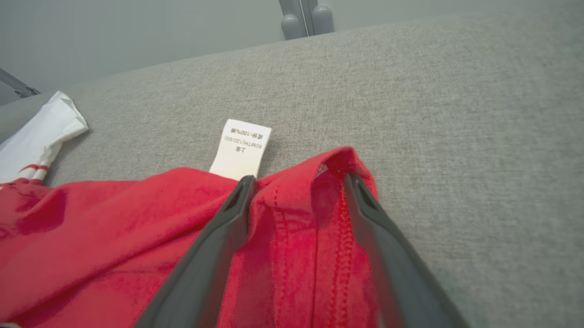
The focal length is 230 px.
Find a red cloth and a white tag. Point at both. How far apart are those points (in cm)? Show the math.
Red cloth: pixel (98, 237), depth ≈ 11.2 cm
White tag: pixel (246, 135), depth ≈ 12.5 cm
Gap in the image plane ≈ 9.1 cm
Depth gap = 12.5 - 11.2 = 1.3 cm
Distance = √(gap in the image plane² + depth gap²) = √(9.1² + 1.3²) = 9.2 cm
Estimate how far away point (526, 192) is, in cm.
8.9
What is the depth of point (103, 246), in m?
0.109
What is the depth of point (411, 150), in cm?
11.0
